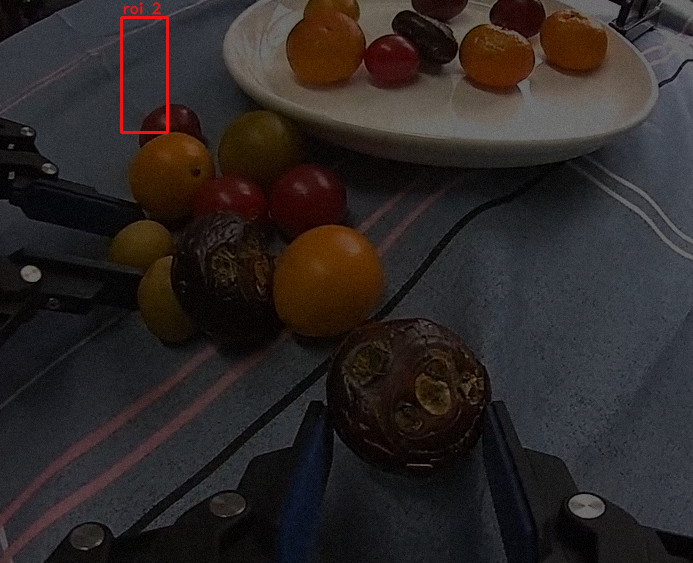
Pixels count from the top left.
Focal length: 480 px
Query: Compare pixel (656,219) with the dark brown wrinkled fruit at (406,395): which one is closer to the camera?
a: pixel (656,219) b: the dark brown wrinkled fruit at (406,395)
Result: b
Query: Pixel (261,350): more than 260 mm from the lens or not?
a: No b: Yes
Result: a
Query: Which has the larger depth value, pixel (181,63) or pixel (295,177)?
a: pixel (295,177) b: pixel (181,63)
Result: b
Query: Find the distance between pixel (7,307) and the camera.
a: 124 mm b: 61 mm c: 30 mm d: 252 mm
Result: a
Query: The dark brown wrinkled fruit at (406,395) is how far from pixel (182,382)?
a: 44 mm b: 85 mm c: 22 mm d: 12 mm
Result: b
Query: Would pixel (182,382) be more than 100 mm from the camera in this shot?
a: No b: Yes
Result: b
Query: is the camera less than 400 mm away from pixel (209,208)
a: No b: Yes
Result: b
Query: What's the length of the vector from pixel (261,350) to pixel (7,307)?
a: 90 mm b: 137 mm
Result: a
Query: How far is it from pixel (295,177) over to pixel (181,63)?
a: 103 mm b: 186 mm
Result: b
